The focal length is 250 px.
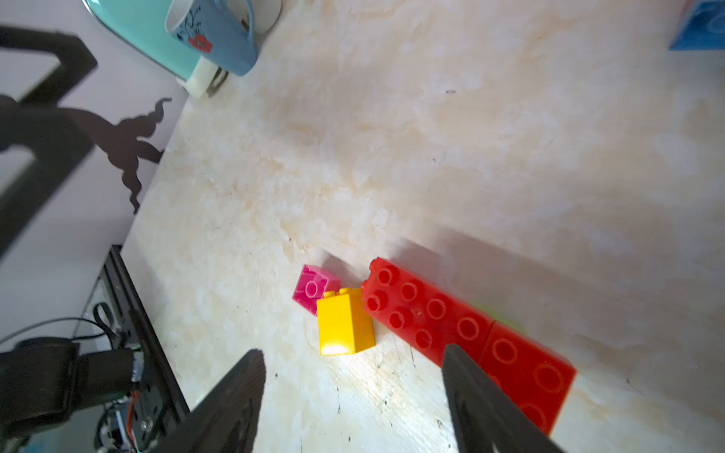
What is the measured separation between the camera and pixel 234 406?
0.074 metres

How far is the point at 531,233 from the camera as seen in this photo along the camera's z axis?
167 mm

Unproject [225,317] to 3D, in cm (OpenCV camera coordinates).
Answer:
(-15.6, 11.3, 31.0)

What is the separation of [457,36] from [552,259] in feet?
0.630

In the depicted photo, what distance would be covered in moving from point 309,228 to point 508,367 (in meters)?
0.204

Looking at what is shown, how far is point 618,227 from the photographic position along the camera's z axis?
0.480ft

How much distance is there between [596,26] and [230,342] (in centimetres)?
42.1

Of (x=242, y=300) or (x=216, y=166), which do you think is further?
(x=216, y=166)

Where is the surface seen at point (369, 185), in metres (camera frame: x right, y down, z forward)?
(0.016, -0.029, 0.243)

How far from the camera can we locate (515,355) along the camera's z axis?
0.360ft

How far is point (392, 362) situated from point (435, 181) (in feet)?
0.453

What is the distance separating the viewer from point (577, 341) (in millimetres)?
145

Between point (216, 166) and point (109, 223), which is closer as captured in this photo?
point (216, 166)

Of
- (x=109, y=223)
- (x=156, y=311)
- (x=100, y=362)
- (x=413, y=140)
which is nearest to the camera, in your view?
(x=413, y=140)

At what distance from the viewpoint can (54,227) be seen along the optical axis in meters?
0.492

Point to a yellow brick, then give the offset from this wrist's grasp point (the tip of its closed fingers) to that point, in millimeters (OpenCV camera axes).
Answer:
[344, 323], offset (-7, 22, 94)

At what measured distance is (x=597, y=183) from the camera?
15.6 centimetres

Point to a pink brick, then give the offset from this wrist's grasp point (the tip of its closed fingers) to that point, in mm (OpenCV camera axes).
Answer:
(313, 288), offset (-36, 9, 135)

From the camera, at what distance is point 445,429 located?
168 millimetres
